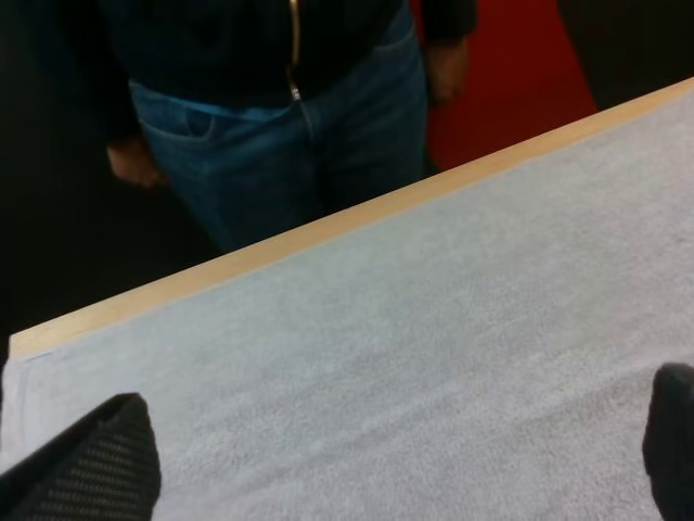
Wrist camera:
How far does the camera sit from the spot at (536,446) in inches? Digits only.
Answer:
19.1
Distance of the spot at (271,490) from the lens in inches? Digits only.
Answer:
19.9
Tell me how far into the scene the spot at (166,299) sits, measured from the camera. In inches, please. Digits only.
Answer:
26.9
